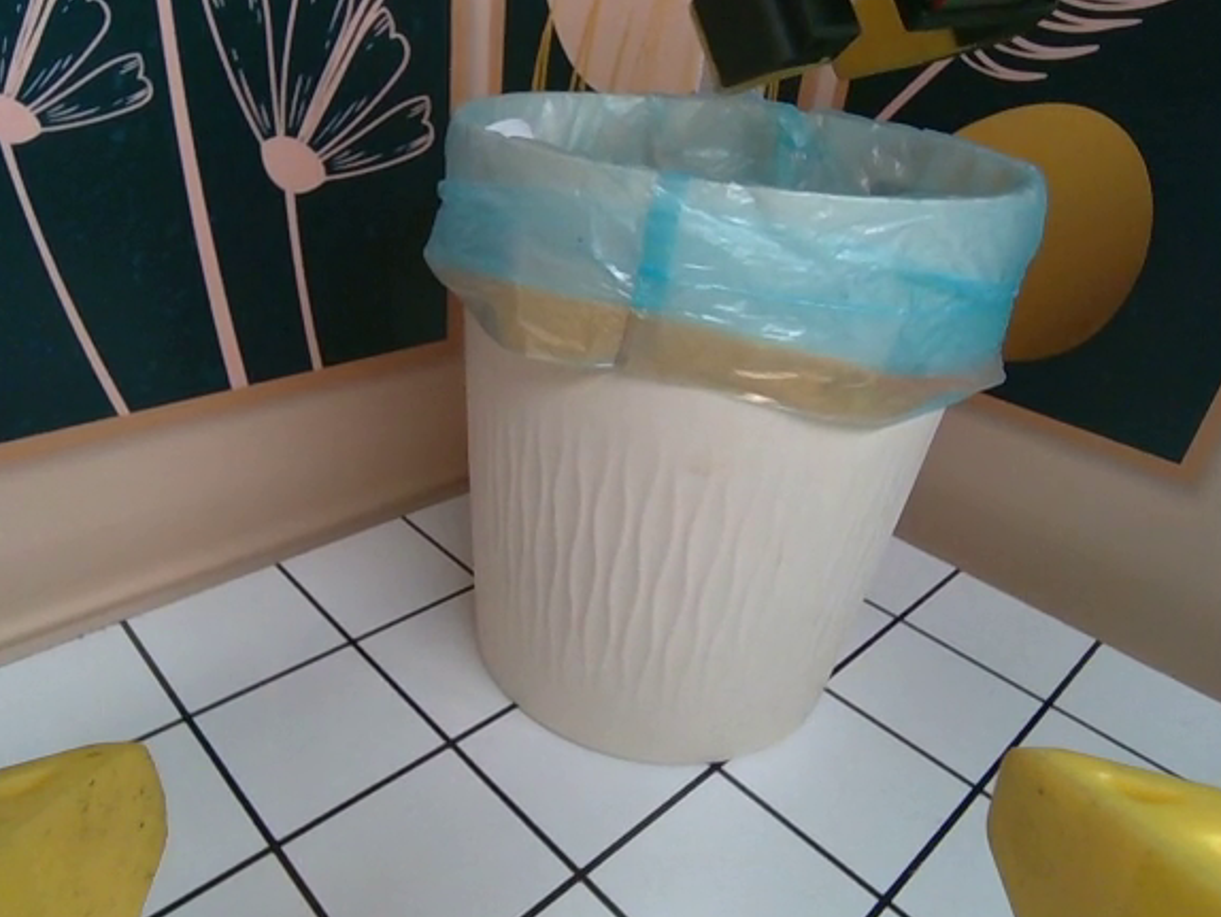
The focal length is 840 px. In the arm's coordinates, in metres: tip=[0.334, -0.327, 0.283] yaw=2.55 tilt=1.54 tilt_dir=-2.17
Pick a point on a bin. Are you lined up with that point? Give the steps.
Bin: at (734, 305)
Where the gripper would land if lowered vertically: below the image
Error right in the image ≈ 0.058 m
Error up in the image ≈ 0.220 m
Image right, in the arm's axes = (cos(yaw), sin(yaw)) = (cos(2.55), sin(2.55)) = (-0.830, 0.558)
Image up, in the arm's axes = (-sin(yaw), cos(yaw)) = (-0.558, -0.830)
Move = error right × image right + error up × image up = 0.058 × (-0.830, 0.558) + 0.220 × (-0.558, -0.830) = (-0.171, -0.150) m
Target = tip + move = (0.334, -0.327) + (-0.171, -0.150) = (0.163, -0.477) m
Length of the move = √((-0.171)² + (-0.150)²) = 0.227 m
Lined up (within 0.02 m)? 0.227 ≥ 0.02, so no
